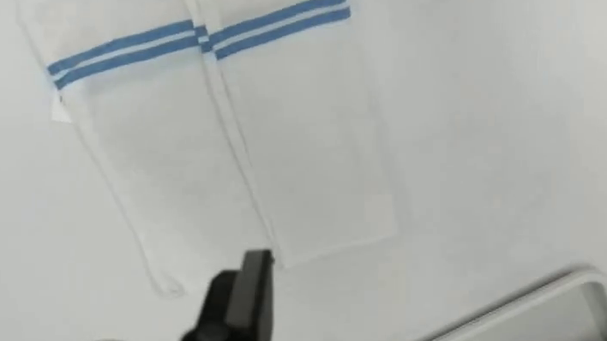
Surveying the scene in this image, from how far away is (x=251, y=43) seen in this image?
0.567 metres

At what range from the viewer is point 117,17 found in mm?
555

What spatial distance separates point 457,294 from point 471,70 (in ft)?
0.832

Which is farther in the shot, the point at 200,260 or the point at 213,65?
the point at 200,260

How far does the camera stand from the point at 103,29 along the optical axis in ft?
1.828

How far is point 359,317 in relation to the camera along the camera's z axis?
0.703m

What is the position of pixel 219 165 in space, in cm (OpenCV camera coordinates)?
(-8.2, -0.4, 62.2)

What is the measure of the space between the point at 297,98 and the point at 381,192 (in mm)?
130

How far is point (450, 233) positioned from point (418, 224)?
0.038 metres

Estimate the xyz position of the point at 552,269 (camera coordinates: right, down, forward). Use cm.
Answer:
(27.8, 11.1, 68.9)

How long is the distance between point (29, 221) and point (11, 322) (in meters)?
0.122

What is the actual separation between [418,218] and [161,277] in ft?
0.917

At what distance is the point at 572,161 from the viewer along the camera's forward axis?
637 millimetres

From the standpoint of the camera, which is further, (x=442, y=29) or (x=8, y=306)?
(x=8, y=306)

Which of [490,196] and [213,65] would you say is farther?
[490,196]

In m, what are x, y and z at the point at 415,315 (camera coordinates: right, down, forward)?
(0.127, 0.165, 0.701)

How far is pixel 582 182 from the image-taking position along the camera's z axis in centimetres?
64.8

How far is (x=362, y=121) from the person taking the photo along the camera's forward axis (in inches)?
23.87

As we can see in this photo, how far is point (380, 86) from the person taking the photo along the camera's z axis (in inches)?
23.44

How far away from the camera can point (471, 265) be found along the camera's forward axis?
0.679 m

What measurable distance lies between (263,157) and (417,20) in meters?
0.194
